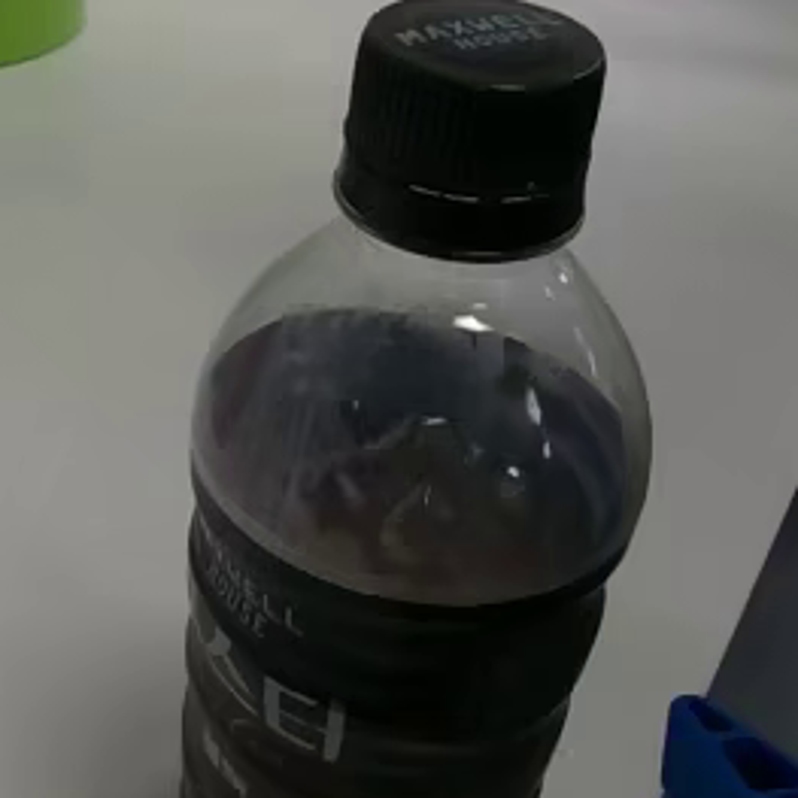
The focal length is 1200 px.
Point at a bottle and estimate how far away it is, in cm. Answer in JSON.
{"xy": [414, 483], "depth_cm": 15.6}
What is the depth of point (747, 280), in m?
0.44
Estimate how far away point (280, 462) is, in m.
0.16
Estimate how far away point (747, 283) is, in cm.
44.3
